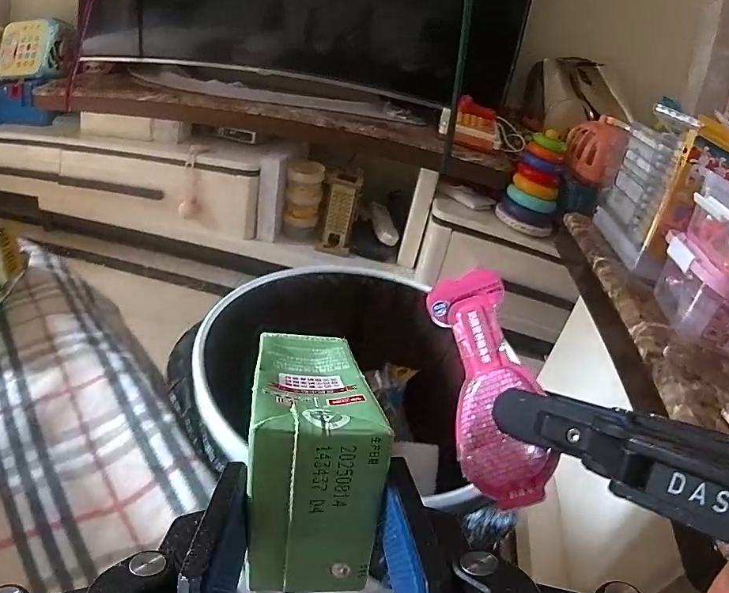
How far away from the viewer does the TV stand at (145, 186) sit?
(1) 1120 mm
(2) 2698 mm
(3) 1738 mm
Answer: (1)
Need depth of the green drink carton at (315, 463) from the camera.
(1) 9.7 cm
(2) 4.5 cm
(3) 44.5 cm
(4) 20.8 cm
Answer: (1)
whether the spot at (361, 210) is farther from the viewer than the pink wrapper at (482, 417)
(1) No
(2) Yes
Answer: (2)
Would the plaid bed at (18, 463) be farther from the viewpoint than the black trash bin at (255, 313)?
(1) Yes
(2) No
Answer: (2)
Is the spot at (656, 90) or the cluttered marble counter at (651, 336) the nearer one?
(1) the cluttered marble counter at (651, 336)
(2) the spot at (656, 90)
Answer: (1)
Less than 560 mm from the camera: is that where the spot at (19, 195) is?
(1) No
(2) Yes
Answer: (1)
